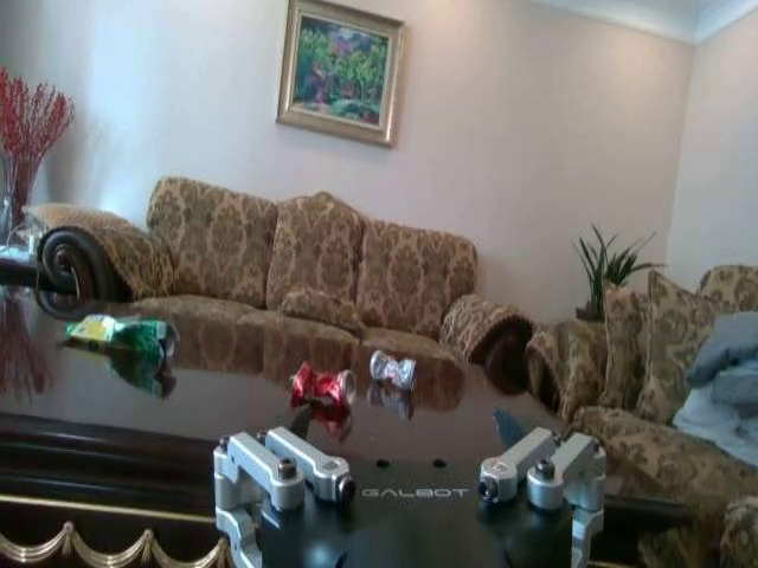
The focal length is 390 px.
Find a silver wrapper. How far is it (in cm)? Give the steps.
Pixel: (385, 367)
Edges: (370, 364), (413, 376)
Size in the image = sqrt((413 - 370)**2 + (376 - 364)**2) = 45 px
True size ~ 11.5 cm
Distance from the camera = focal length * true size / size in the image = 390 * 11.5 / 45 = 99.7 cm
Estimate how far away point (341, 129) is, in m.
2.665
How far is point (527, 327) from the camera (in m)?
1.851
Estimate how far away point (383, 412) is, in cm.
81.4
